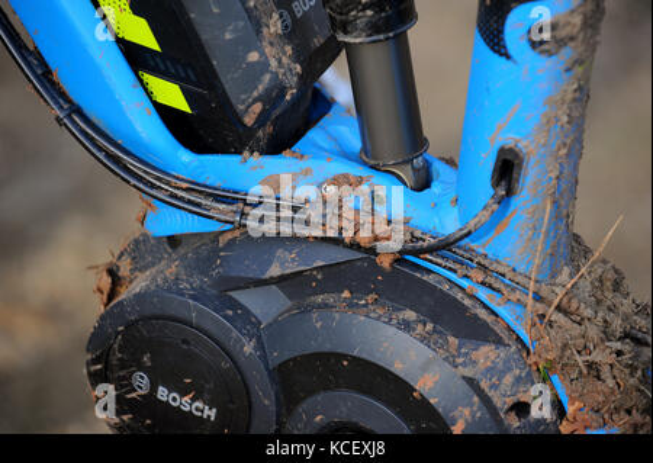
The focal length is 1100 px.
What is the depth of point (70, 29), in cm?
51.1
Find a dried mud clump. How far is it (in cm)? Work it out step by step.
Location: (112, 282)
Edge pixels: (100, 308), (122, 261)
Size in pixels = √((122 - 100)² + (308 - 261)²) = 52 px
Physical size ≈ 2.8 cm
Distance = focal length · physical size / size in pixels = 1100 · 2.8 / 52 = 59.2 cm
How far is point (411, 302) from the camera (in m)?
0.507
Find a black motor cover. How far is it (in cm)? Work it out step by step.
Location: (301, 343)
Edge pixels: (96, 325), (536, 378)
Size in pixels = √((536 - 96)² + (378 - 325)²) = 443 px
Physical size ≈ 21.3 cm
Distance = focal length · physical size / size in pixels = 1100 · 21.3 / 443 = 52.9 cm
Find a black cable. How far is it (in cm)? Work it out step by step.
Location: (465, 228)
Edge pixels: (405, 254), (508, 190)
Size in pixels = √((508 - 405)² + (254 - 190)²) = 121 px
Physical size ≈ 5.2 cm
Distance = focal length · physical size / size in pixels = 1100 · 5.2 / 121 = 47.3 cm
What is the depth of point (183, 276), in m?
0.547
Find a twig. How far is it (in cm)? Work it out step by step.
Location: (534, 272)
Edge pixels: (531, 351), (549, 198)
Size in pixels = √((549 - 531)² + (351 - 198)²) = 154 px
Physical size ≈ 6.8 cm
Distance = focal length · physical size / size in pixels = 1100 · 6.8 / 154 = 48.6 cm
